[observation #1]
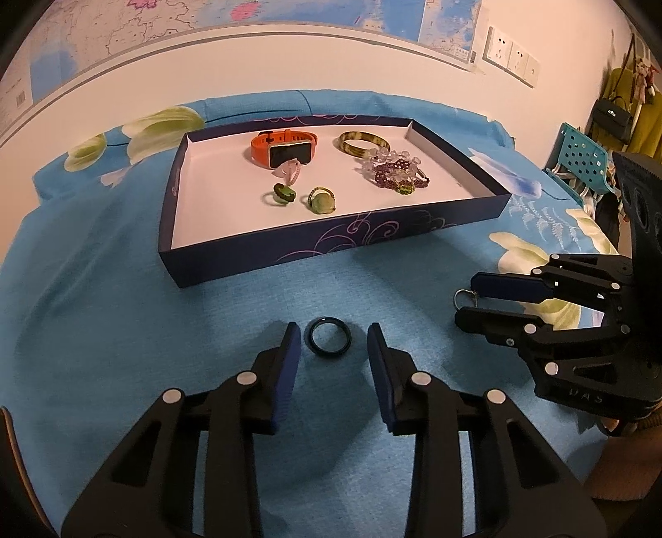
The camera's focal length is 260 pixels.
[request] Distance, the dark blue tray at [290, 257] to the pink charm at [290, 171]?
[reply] ~99 mm
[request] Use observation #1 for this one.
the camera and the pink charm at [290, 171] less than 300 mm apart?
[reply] yes
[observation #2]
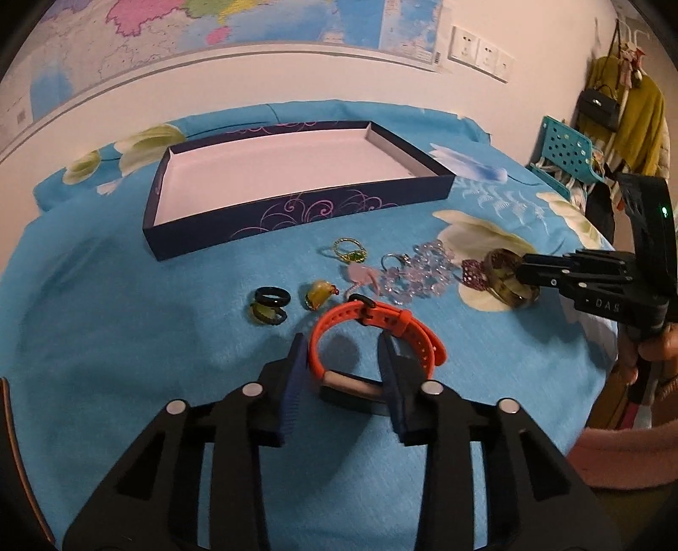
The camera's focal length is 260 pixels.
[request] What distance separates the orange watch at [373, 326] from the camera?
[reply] The camera is 154 mm from the orange watch at [373, 326].
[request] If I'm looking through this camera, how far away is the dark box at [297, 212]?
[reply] Looks like 199 mm.
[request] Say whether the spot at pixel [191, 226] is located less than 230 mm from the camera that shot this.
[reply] yes
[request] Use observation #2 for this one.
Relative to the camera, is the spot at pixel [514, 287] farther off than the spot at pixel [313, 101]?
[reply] no
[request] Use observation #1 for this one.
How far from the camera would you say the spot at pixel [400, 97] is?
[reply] 359 mm.
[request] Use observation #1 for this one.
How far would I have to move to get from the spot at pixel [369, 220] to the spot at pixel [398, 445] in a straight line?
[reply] roughly 128 mm
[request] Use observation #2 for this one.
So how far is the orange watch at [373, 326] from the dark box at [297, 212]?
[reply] My estimate is 106 mm.
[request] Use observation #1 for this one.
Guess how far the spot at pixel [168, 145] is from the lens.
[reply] The depth is 267 mm.
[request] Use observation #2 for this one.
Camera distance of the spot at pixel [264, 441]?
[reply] I'd estimate 62 mm.
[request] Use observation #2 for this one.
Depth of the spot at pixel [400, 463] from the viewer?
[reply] It's roughly 100 mm from the lens.
